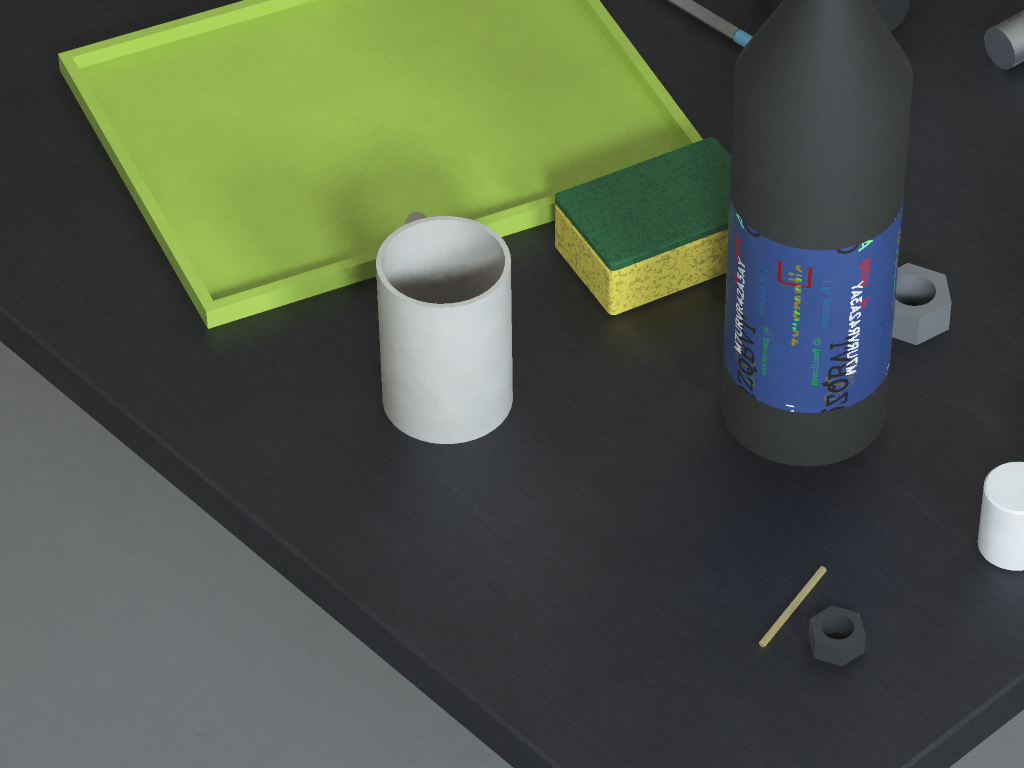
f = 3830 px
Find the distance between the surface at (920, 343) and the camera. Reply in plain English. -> The surface at (920, 343) sits about 2.09 m away.
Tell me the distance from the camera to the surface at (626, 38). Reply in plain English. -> Close to 2.25 m.
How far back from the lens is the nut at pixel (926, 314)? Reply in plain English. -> 2.07 m from the camera.
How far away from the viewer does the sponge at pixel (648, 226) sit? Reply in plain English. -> Its depth is about 2.10 m.
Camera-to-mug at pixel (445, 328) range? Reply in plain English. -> It's roughly 1.98 m from the lens.
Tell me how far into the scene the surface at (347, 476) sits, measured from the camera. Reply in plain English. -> 2.02 m from the camera.
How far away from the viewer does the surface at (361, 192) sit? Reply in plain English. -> Its depth is about 2.17 m.
